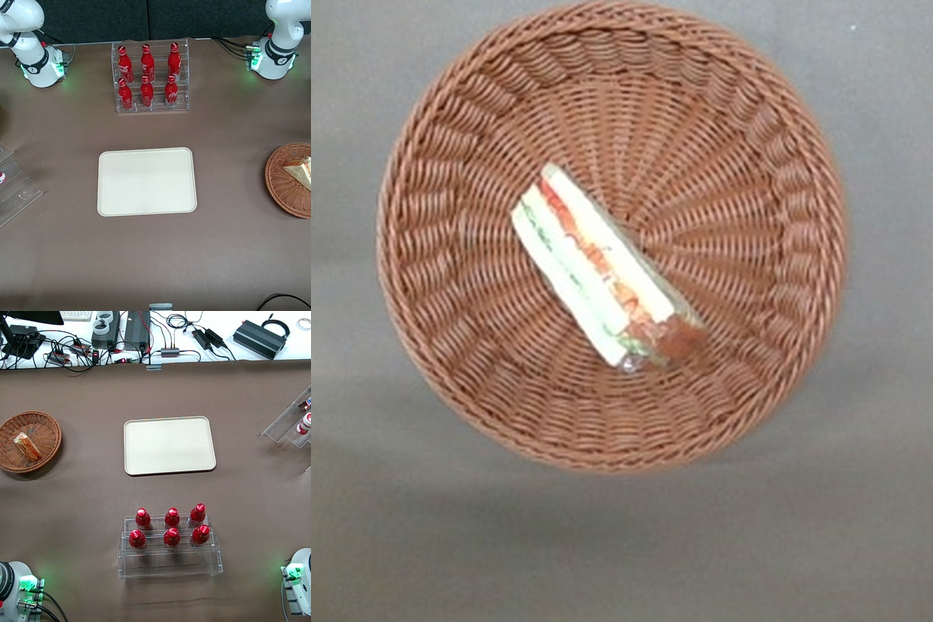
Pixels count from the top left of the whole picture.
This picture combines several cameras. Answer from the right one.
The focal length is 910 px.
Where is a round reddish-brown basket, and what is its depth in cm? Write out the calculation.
Position in the image: (438, 199)
Edge pixels: (402, 131), (822, 342)
Span in the image = √((822 − 402)² + (342 − 131)²) = 470 px
True span ≈ 29.2 cm
Depth = focal length × true span / span in the image = 910 × 29.2 / 470 = 56.5 cm
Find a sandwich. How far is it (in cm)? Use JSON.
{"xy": [602, 270], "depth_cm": 52.7}
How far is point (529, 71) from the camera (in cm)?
57.0
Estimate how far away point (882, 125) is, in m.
0.605
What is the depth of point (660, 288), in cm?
51.7
